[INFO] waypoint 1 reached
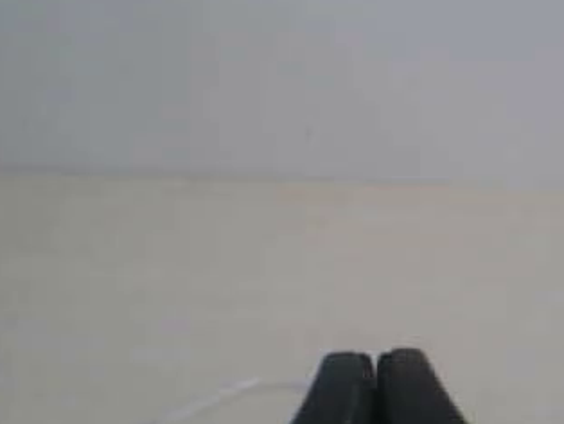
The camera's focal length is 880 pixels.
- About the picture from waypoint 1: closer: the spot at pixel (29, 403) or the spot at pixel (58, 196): The spot at pixel (29, 403).
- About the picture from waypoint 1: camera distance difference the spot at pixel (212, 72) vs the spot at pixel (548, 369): 224 mm.
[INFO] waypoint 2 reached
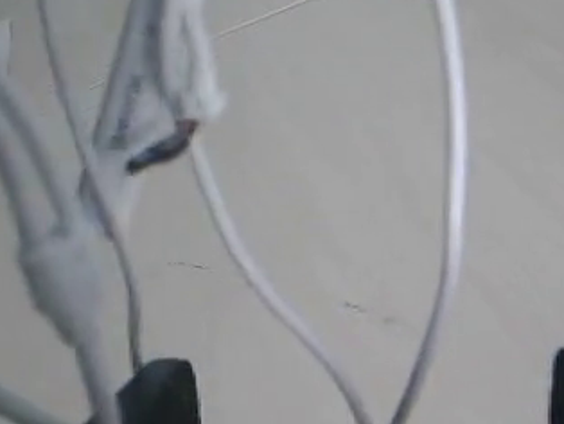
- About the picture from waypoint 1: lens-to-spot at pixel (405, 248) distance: 643 mm.
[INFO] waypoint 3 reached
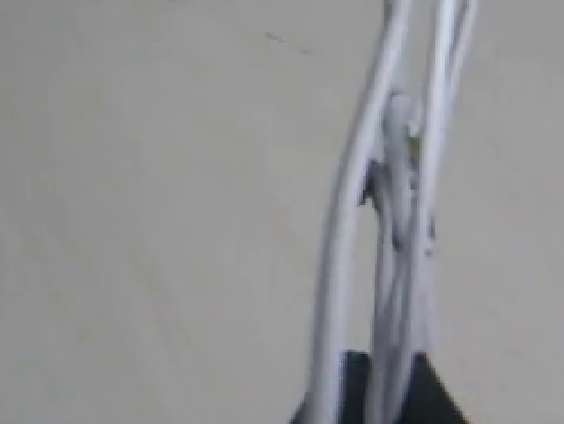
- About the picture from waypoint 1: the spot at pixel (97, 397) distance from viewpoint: 505 mm.
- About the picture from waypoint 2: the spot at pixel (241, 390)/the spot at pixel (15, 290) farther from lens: The spot at pixel (15, 290).
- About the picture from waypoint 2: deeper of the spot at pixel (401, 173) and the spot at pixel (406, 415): The spot at pixel (401, 173).
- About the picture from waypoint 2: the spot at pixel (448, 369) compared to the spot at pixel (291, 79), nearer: The spot at pixel (448, 369).
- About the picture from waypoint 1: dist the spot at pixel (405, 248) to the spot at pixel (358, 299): 78 mm.
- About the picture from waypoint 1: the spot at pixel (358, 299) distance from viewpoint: 583 mm.
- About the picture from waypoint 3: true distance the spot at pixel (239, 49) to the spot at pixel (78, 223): 161 mm.
